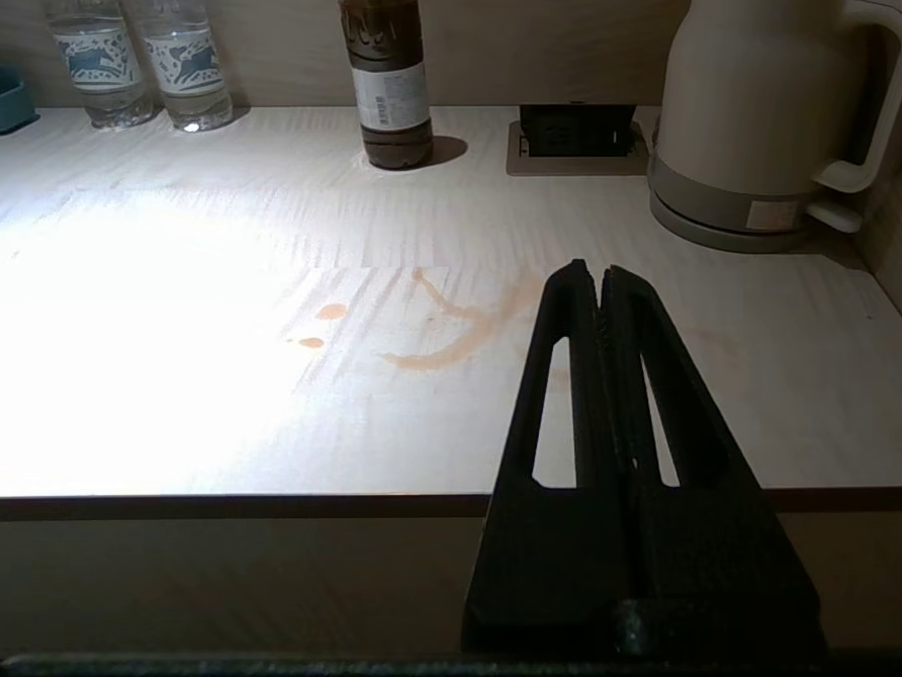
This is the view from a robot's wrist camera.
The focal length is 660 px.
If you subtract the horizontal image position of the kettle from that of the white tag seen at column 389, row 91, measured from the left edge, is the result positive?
no
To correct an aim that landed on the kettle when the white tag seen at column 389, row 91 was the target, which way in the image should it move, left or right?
left
